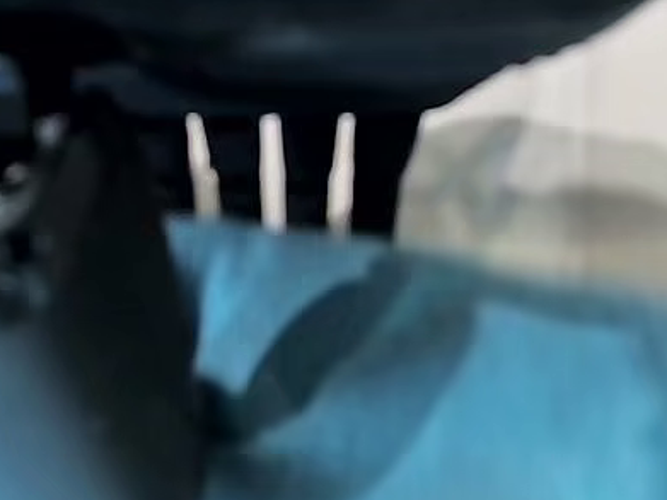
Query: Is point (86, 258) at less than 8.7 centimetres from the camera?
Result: Yes
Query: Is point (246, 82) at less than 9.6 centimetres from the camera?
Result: Yes
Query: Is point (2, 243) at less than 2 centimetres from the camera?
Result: No
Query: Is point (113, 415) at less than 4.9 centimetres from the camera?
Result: No
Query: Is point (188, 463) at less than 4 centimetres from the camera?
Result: No
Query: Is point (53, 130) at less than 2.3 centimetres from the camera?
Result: No
